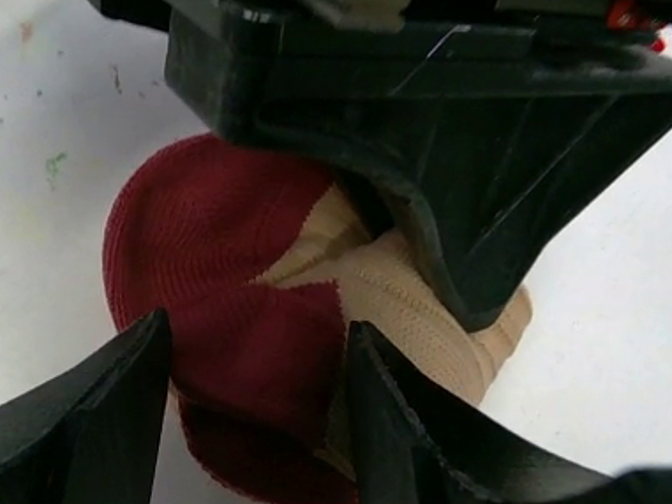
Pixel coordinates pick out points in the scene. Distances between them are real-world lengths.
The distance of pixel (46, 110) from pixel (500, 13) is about 13.3 cm.
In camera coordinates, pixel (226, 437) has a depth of 15.2 cm.
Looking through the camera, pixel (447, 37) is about 9.4 cm away.
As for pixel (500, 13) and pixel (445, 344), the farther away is pixel (445, 344).
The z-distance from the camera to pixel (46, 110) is 18.6 cm.
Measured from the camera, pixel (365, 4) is 7.7 cm away.
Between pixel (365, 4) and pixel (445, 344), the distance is 10.6 cm.
